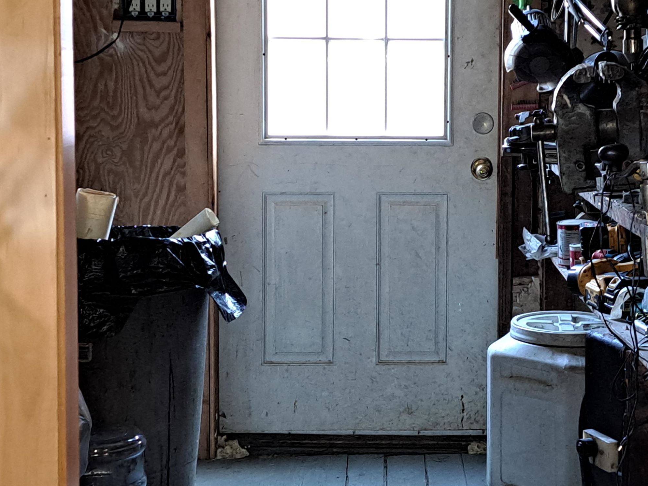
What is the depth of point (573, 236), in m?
1.895
